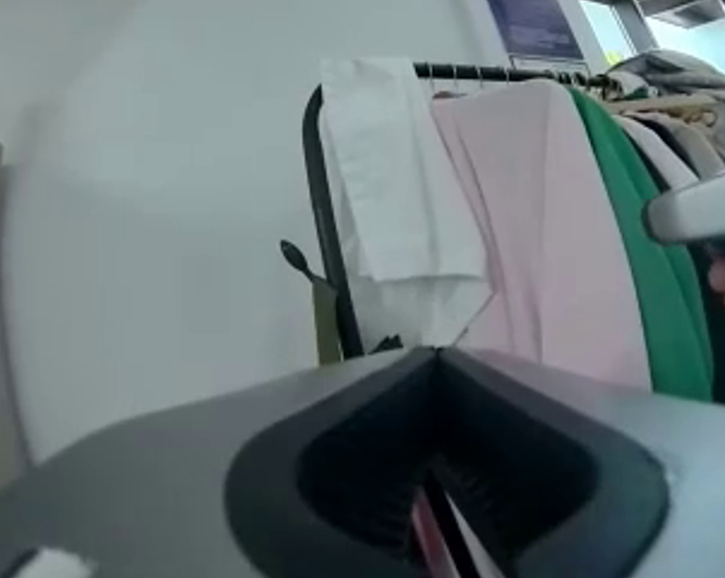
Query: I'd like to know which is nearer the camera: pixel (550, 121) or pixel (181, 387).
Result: pixel (550, 121)
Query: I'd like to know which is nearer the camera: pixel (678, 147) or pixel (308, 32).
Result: pixel (678, 147)
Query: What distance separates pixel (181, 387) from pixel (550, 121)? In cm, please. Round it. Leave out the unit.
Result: 62
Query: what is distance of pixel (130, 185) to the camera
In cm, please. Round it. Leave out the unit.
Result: 57
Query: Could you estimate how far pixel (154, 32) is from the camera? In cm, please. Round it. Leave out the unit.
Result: 58
